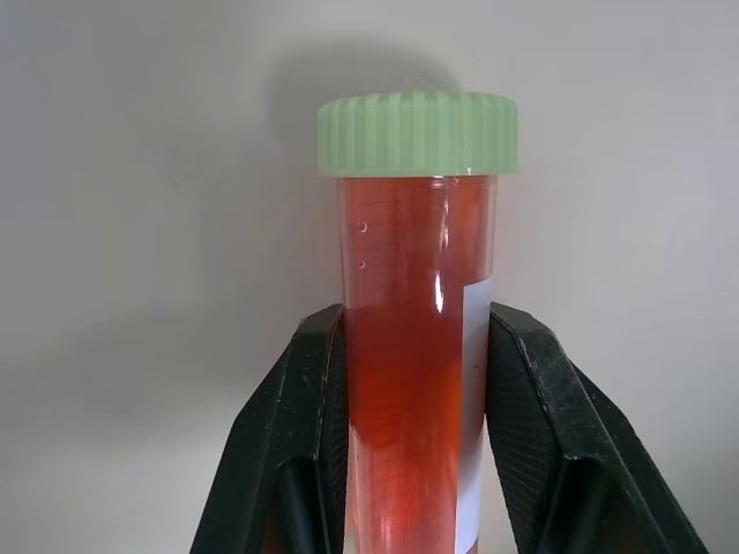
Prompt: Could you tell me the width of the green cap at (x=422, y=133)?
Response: 1.3 cm

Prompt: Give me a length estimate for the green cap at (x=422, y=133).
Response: 3.5 cm

